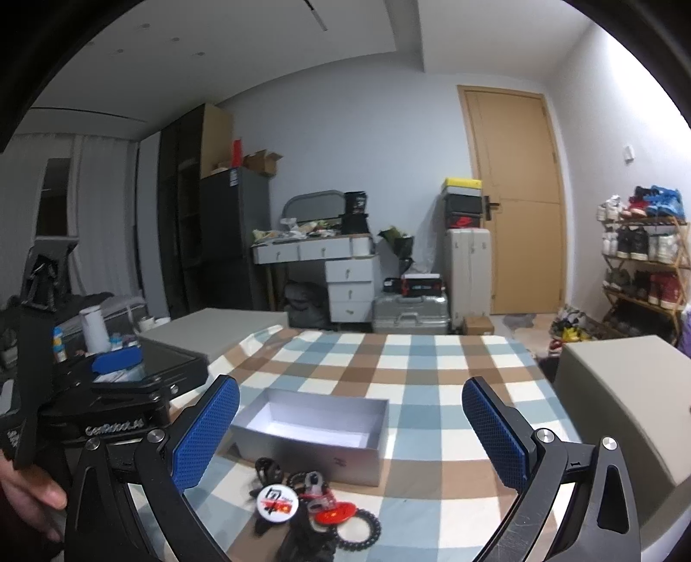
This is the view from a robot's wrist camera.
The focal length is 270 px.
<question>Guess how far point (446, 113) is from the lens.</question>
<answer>182 cm</answer>
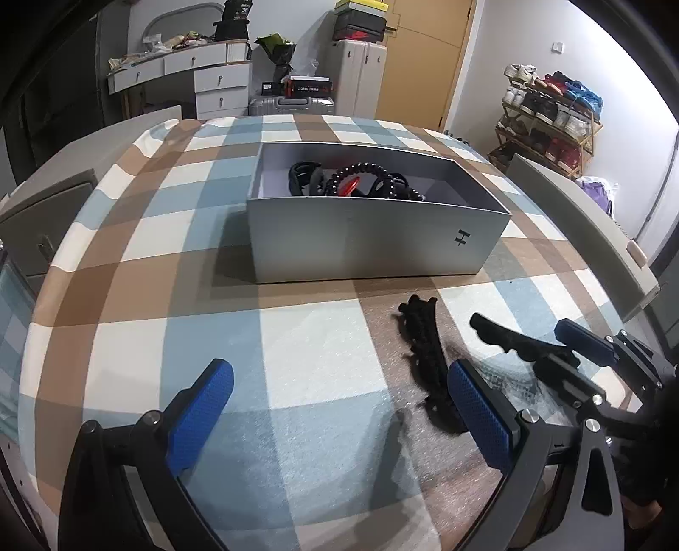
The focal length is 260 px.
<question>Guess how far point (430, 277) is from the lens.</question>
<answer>20 cm</answer>
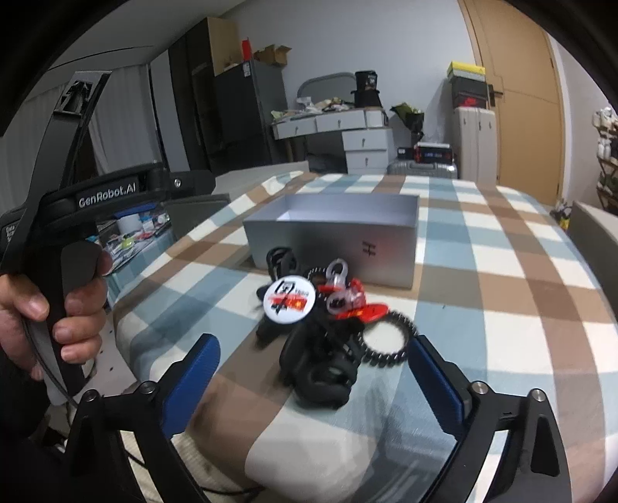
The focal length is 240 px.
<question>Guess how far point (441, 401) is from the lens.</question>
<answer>7 cm</answer>
